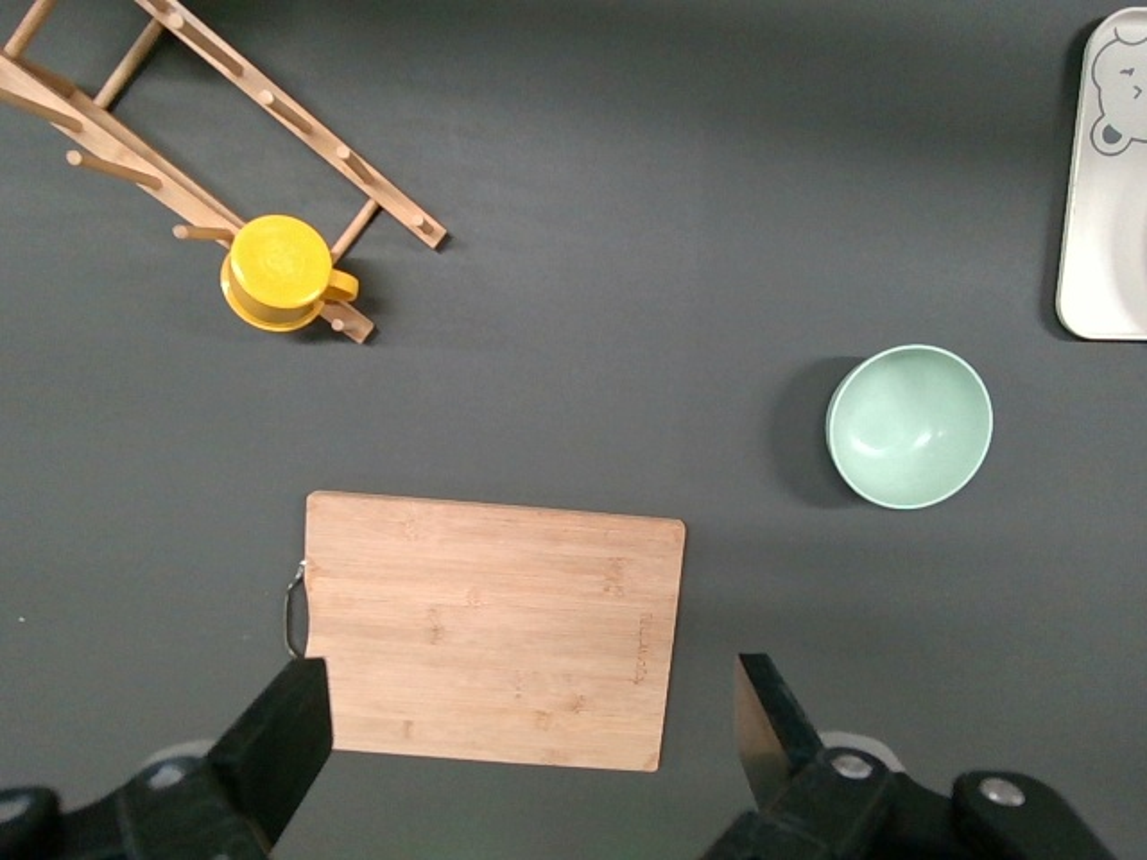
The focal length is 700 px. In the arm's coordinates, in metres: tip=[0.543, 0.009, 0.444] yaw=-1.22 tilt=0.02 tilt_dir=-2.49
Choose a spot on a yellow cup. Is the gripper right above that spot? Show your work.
Yellow cup: at (280, 276)
Spot straight below the gripper: (564, 451)
Gap right in the picture ≈ -0.194 m
Gap up in the picture ≈ 0.142 m
Picture right, in the arm's axes = (cos(yaw), sin(yaw)) = (cos(-1.22), sin(-1.22)) = (0.344, -0.939)
Picture up, in the arm's axes = (-sin(yaw), cos(yaw)) = (0.939, 0.344)
Move = gap right × picture right + gap up × picture up = -0.194 × (0.344, -0.939) + 0.142 × (0.939, 0.344) = (0.067, 0.231) m
Goal = tip + move = (0.543, 0.009) + (0.067, 0.231) = (0.610, 0.240) m
Distance to move = √(0.067² + 0.231²) = 0.241 m
Lined up (within 0.02 m)? 0.241 ≥ 0.02, so no
